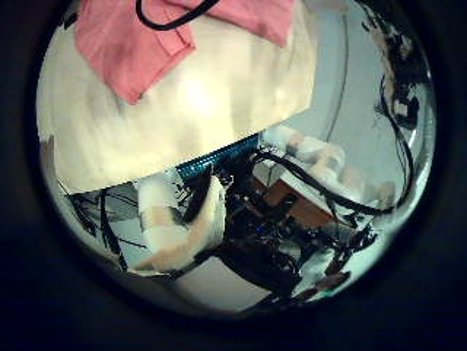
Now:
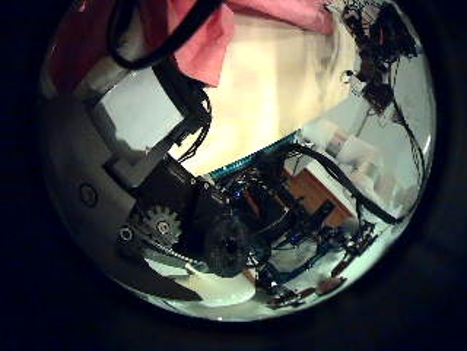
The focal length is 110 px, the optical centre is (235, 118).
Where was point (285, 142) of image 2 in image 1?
[248, 147]
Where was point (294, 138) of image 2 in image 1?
[257, 143]
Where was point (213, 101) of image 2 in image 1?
[180, 102]
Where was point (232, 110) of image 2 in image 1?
[195, 110]
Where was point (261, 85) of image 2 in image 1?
[217, 93]
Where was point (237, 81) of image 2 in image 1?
[198, 89]
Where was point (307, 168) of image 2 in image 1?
[282, 179]
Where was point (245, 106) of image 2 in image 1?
[205, 108]
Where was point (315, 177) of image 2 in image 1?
[291, 187]
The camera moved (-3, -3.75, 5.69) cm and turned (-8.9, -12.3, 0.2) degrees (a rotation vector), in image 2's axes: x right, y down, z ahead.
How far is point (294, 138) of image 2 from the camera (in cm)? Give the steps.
Same point in image 1: (257, 143)
Lens distortion: too large to triangulate
Depth ≈ 37.6 cm
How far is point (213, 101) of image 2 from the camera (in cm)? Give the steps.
Same point in image 1: (180, 102)
Lens distortion: small
With the camera's turn undone = (180, 102) rotated by (8.9, 12.3, -0.2) degrees = (206, 86)
Parallax in y = 86 - 101 = -15 px
Pixels from centre = 86 - 118 = -32 px
Depth = (focal length * move down - pixels from centre * move ahead) / parallax = (110 * (-3.75) - (-32) * 5.69) / (-15) = (-412.5 - (-182.08)) / (-15) = -230.42 / (-15) = 15.4 cm
